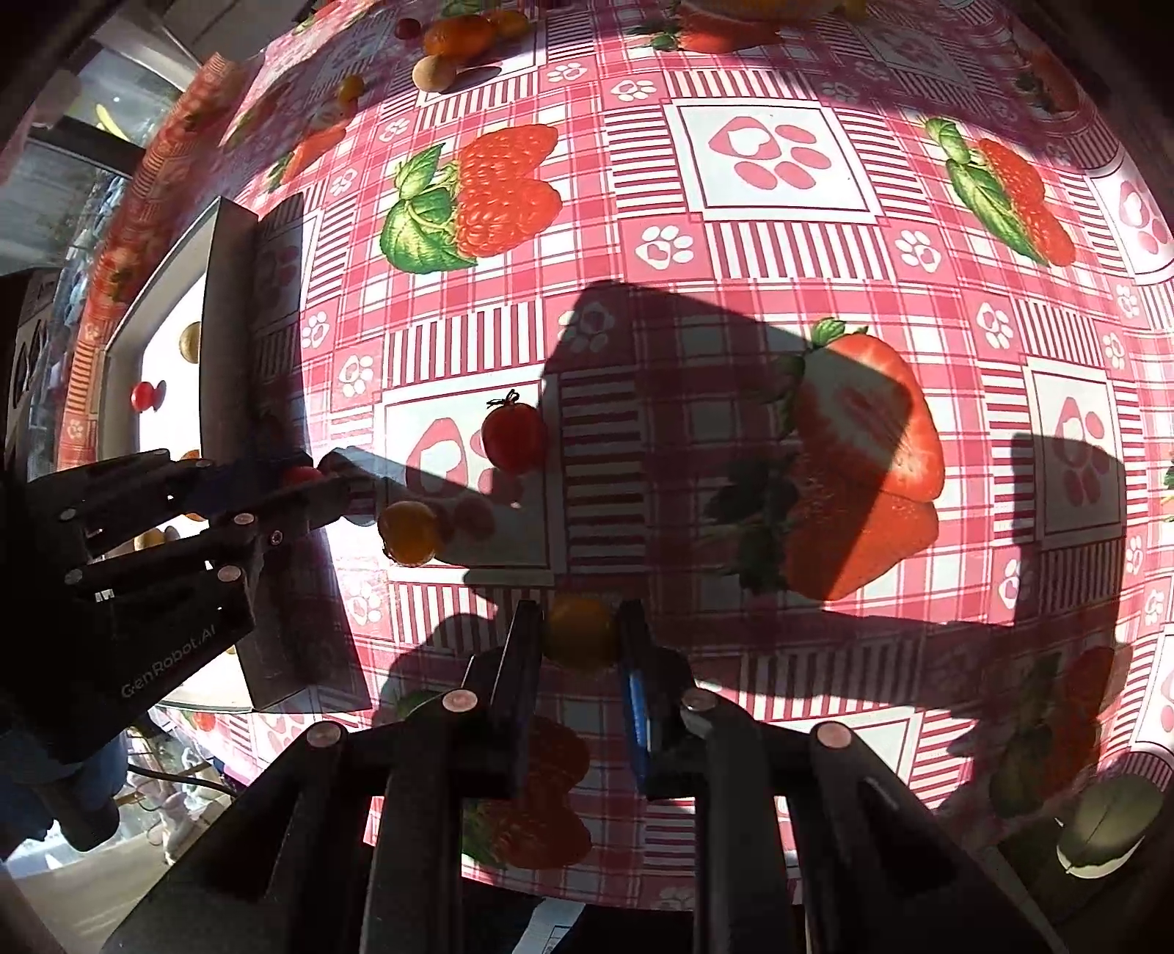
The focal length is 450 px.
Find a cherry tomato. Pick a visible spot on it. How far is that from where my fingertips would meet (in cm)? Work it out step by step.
Where the fingertips would meet: at (579, 625), depth ≈ 12.9 cm
Cherry tomato: at (511, 432), depth ≈ 13.3 cm
Forward = object depth − fingertip depth = 13.3 − 12.9 = 0.4 cm
Right of the fingertips ≈ -2.0 cm
Down from the fingertips ≈ -5.7 cm
Distance = √(forward² + right² + down²) = √(0.4² + (-2.0)² + (-5.7)²) = 6.1 cm
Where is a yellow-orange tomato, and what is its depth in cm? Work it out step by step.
Location: (409, 528)
Opposite edges: (400, 500), (418, 565)
Apparent size = √((418 − 400)² + (565 − 500)²) = 67 px
Physical size ≈ 2.2 cm
Depth = focal length × physical size ÷ apparent size = 450 × 2.2 ÷ 67 = 14.8 cm
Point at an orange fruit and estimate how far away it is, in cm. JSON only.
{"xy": [580, 637], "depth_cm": 11.1}
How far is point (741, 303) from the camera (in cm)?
12.8
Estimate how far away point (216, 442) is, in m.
0.158
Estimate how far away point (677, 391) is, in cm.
13.4
